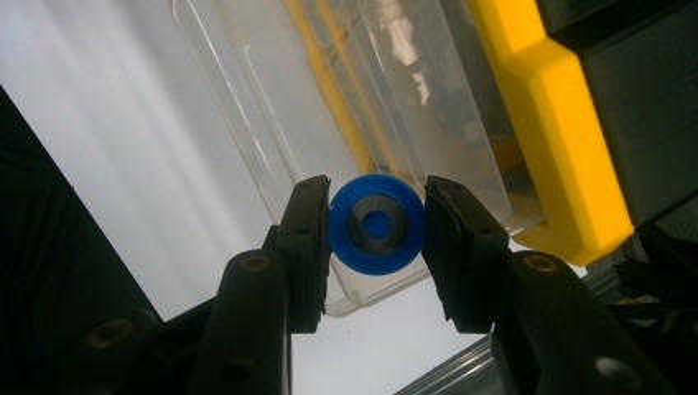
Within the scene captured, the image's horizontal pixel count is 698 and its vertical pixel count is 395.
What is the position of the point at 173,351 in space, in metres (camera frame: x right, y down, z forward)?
(-0.031, 0.028, 0.064)

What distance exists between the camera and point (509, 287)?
6.9 cm

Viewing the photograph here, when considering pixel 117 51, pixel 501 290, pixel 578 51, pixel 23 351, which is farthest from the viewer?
pixel 23 351

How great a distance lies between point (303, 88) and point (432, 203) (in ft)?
1.078

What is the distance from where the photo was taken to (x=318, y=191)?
9.8 cm

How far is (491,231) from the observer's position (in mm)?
76

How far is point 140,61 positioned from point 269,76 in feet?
0.419

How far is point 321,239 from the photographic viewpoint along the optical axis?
0.280ft

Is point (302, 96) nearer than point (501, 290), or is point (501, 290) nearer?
point (501, 290)

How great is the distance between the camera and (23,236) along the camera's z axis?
0.420m

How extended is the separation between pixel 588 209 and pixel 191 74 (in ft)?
1.224

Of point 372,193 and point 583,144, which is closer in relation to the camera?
point 372,193

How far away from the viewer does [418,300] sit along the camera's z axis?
1.501 feet

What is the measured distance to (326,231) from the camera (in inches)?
3.56

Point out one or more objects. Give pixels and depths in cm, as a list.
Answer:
- blue disc (377, 224): 8.9 cm

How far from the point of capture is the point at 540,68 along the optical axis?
0.111 m

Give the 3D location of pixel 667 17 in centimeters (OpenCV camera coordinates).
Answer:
(10.2, -5.8, 11.3)

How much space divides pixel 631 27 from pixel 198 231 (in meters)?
0.388
